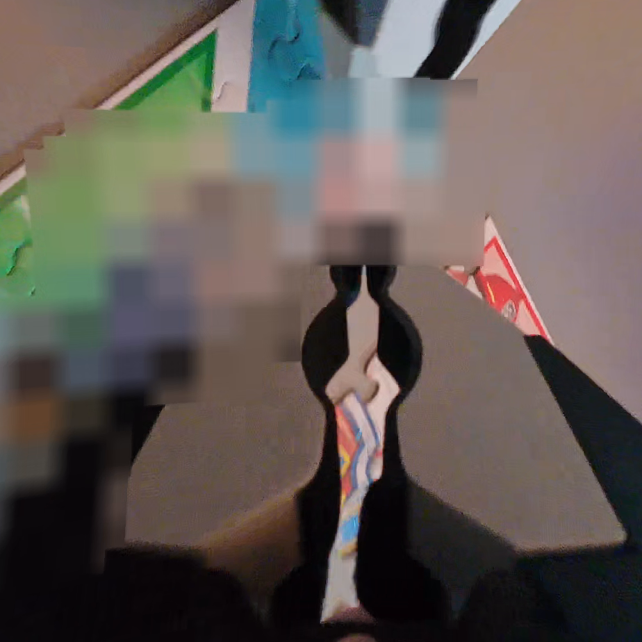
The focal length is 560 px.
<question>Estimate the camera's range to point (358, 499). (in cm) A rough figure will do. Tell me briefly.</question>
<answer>The camera sees point (358, 499) at a depth of 21 cm.</answer>
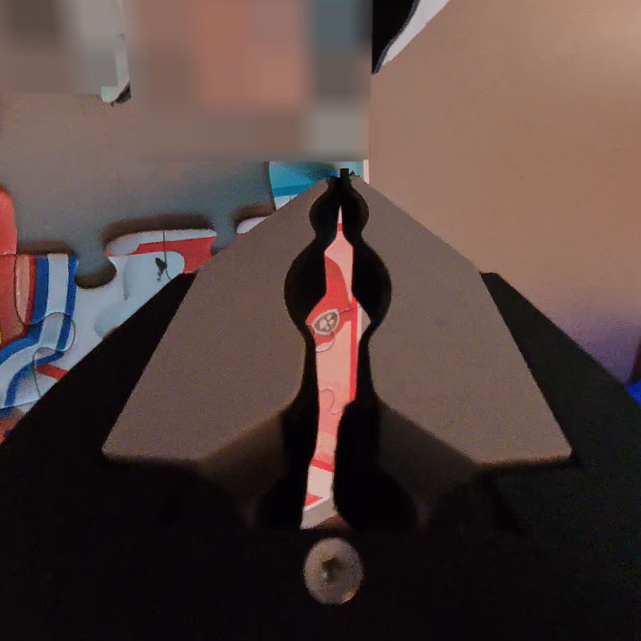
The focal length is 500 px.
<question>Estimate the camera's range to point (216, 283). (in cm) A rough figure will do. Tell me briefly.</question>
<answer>The camera sees point (216, 283) at a depth of 9 cm.</answer>
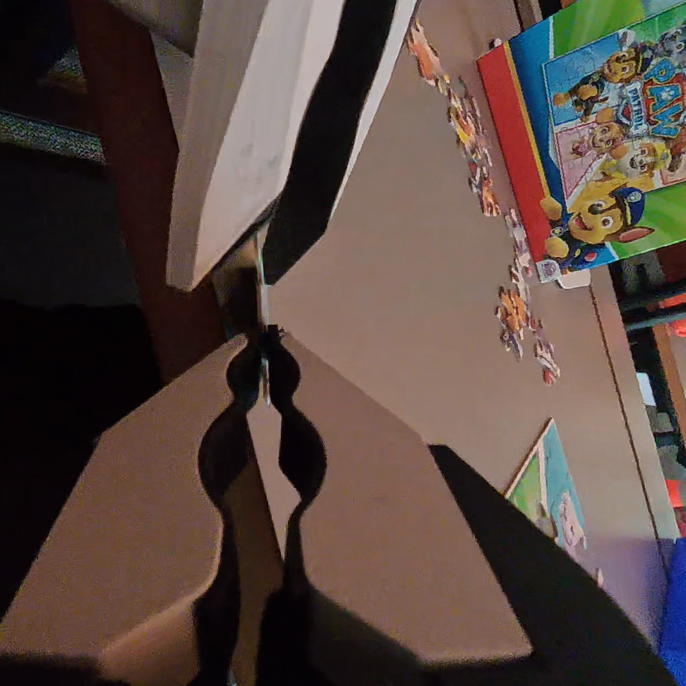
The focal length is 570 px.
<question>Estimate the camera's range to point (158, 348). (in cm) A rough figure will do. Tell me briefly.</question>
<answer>The camera sees point (158, 348) at a depth of 16 cm.</answer>
